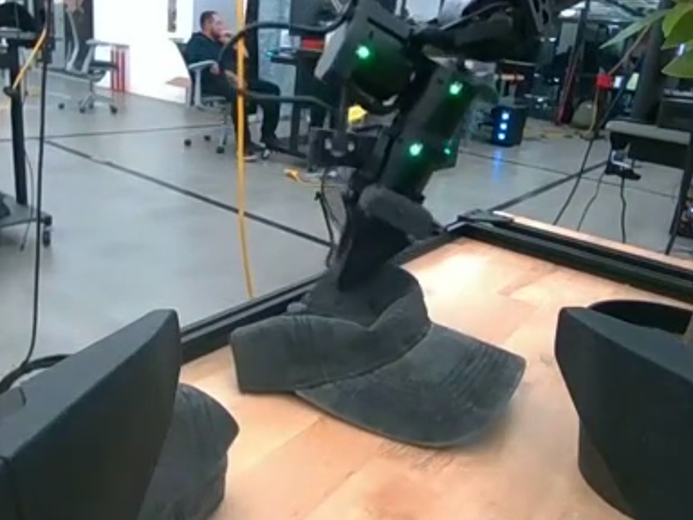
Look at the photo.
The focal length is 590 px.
- pointing at the cap near (385,367): required horizontal and vertical move
a: right: 4.2cm and down: 17.2cm b: left: 4.2cm and up: 17.2cm c: left: 4.2cm and down: 17.2cm d: right: 4.2cm and up: 17.2cm
- a
- In gripper-forward terms, how far away is the cap near (385,367) from the tips?
a: 24.5cm b: 39.6cm
- a
